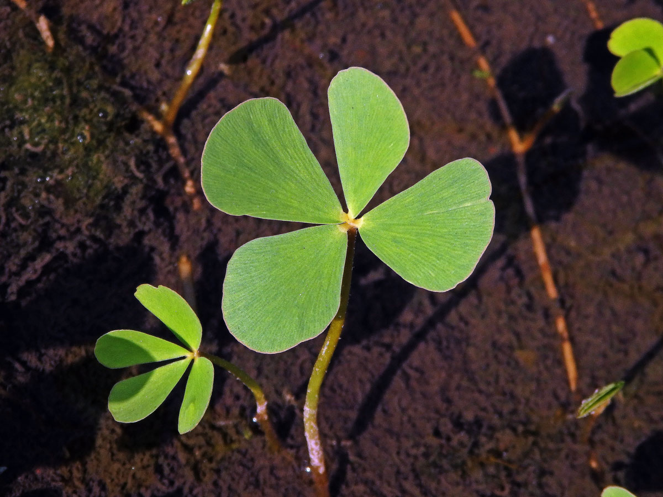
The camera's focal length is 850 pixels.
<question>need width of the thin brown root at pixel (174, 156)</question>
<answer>0.001 m</answer>
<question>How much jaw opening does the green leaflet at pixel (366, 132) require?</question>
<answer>0.007 m</answer>
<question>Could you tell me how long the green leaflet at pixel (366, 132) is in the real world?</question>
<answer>0.013 m</answer>
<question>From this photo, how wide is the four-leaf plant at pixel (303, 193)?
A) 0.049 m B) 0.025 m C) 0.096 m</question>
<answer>B</answer>
